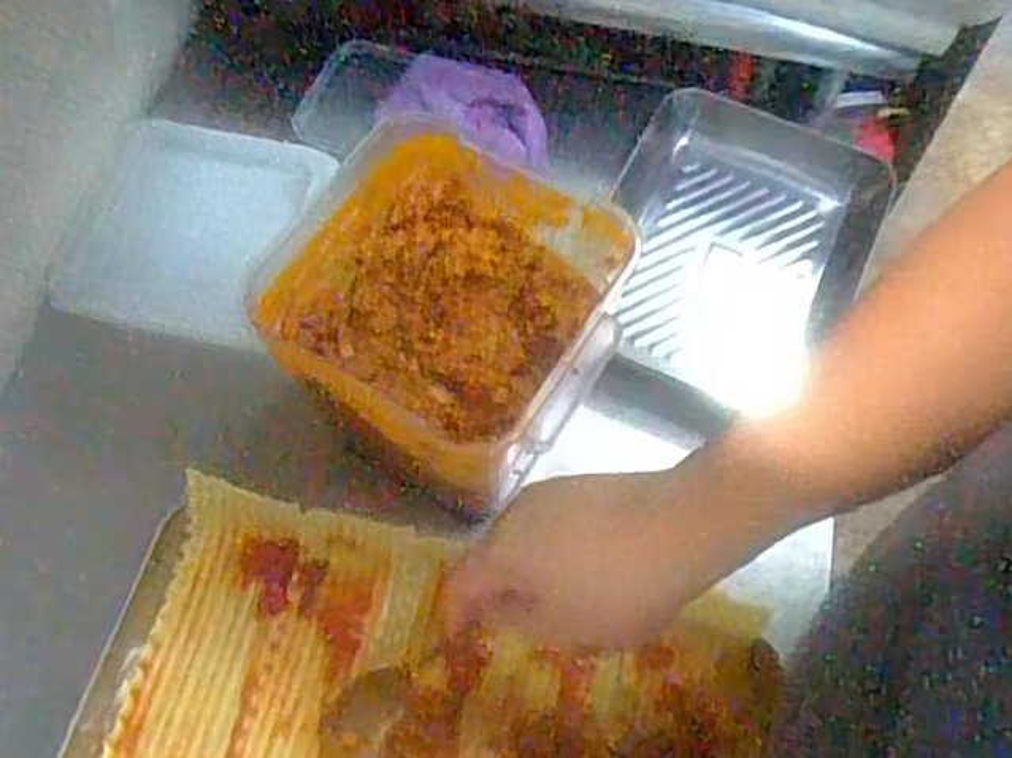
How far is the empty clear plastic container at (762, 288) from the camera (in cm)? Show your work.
Edge pixels: (779, 116), (655, 432)
Real size ≈ 26.1 cm
Size in the image = √((779 - 655)² + (432 - 116)²) = 339 px
Focal length ≈ 920 px
Depth = focal length · real size / size in the image = 920 · 26.1 / 339 = 70.8 cm
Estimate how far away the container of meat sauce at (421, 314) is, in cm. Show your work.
Edge pixels: (317, 202), (585, 393)
Real size ≈ 19.8 cm
Size in the image = √((585 - 317)² + (393 - 202)²) = 329 px
Depth = focal length · real size / size in the image = 920 · 19.8 / 329 = 55.4 cm
